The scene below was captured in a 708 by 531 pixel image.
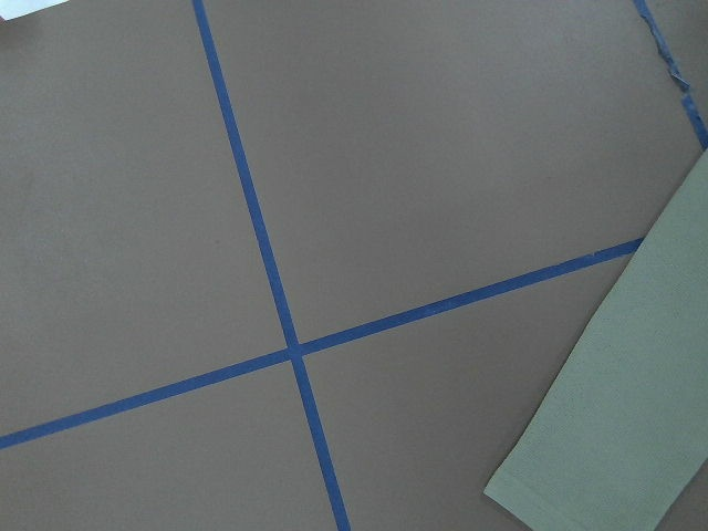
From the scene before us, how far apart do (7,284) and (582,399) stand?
0.50 m

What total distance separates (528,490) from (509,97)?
33.7 cm

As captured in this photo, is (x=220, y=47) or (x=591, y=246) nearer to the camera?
(x=591, y=246)

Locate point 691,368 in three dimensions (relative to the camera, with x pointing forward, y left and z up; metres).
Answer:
(0.418, -0.275, -0.082)

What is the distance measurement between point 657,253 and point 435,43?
273 mm

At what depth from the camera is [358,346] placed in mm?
434

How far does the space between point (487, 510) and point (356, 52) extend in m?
0.41

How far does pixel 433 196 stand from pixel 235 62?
8.94 inches

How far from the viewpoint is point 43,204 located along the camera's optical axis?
468mm

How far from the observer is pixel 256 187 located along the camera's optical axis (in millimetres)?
463

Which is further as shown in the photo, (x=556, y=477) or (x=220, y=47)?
(x=220, y=47)

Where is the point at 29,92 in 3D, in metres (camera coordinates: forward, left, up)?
(0.490, 0.311, 0.169)

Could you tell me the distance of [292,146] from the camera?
0.47 m

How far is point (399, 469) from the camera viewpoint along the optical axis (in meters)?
0.41

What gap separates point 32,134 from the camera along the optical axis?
0.48m

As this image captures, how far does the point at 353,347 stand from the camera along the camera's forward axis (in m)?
0.43

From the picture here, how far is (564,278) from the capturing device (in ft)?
1.43

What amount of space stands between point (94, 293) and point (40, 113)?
18.6cm

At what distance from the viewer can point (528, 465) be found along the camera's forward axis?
410mm

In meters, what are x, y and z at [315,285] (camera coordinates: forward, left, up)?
(0.445, 0.033, -0.015)

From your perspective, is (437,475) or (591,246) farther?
(591,246)
